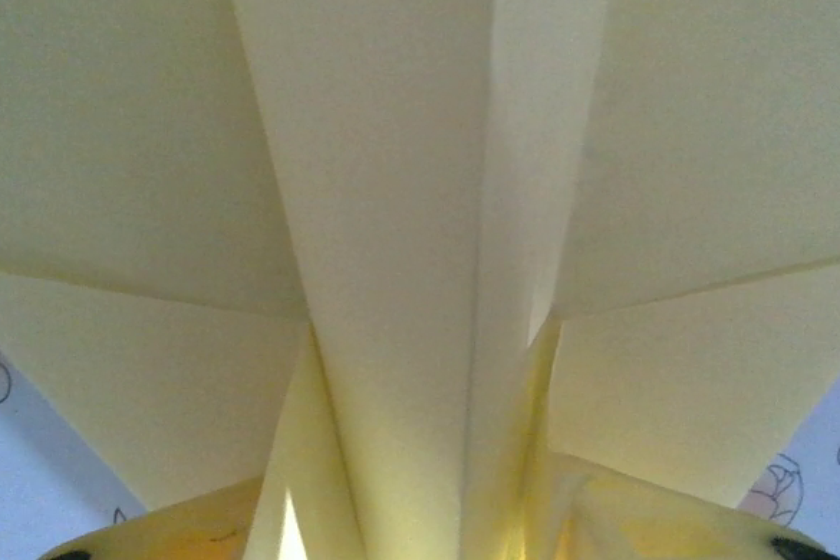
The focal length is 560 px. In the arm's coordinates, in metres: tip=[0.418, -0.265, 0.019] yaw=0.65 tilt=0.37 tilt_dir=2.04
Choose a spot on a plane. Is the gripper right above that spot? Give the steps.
Plane: at (385, 221)
Where the gripper would land: (427, 484)
Error right in the image ≈ -0.006 m
Error up in the image ≈ 0.043 m
Image right, in the arm's axes = (cos(yaw), sin(yaw)) = (cos(0.65), sin(0.65)) = (0.796, 0.605)
Image up, in the arm's axes = (-sin(yaw), cos(yaw)) = (-0.605, 0.796)
Move = error right × image right + error up × image up = -0.006 × (0.796, 0.605) + 0.043 × (-0.605, 0.796) = (-0.031, 0.031) m
New position = tip + move = (0.418, -0.265) + (-0.031, 0.031) = (0.387, -0.234) m
Distance to move = √((-0.031)² + 0.031²) = 0.044 m
Lined up (within 0.02 m)? 0.044 ≥ 0.02, so no
